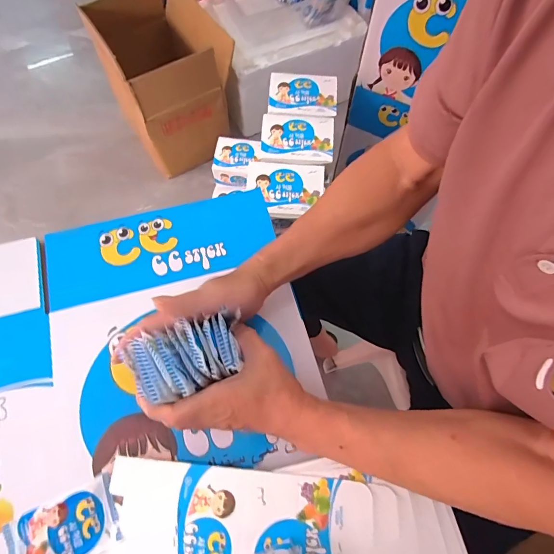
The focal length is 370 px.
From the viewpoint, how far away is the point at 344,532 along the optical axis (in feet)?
1.125

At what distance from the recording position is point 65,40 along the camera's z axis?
1.400 meters

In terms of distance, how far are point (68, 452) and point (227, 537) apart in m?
0.190

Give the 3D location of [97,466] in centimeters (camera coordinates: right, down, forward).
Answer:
(-18.8, 19.8, 38.5)

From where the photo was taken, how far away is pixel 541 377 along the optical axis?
0.226m

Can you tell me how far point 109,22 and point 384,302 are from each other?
45.30 inches

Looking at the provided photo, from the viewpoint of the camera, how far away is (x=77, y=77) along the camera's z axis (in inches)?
52.06

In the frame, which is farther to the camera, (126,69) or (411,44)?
(126,69)

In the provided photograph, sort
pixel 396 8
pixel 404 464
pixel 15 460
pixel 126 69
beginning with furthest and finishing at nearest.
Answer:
pixel 126 69 → pixel 396 8 → pixel 15 460 → pixel 404 464

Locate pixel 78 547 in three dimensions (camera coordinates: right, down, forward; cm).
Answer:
(-19.0, 25.8, 35.3)

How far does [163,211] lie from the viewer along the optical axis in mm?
502

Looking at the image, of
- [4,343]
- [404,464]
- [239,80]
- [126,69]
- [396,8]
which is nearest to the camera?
[404,464]

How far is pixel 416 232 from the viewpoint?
1.884 feet

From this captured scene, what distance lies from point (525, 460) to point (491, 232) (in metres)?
0.177

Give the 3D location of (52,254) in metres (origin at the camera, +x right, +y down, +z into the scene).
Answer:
(-0.290, -0.029, 0.476)

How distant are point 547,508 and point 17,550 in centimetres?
46.2

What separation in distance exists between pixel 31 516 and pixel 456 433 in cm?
41.2

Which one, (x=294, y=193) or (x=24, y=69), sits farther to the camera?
(x=24, y=69)

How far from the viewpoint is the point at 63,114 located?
4.433 ft

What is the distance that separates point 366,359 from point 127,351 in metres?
0.542

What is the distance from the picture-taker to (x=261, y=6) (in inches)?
47.21

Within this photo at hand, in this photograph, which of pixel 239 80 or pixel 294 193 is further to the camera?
pixel 239 80

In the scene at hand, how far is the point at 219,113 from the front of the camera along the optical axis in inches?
44.41
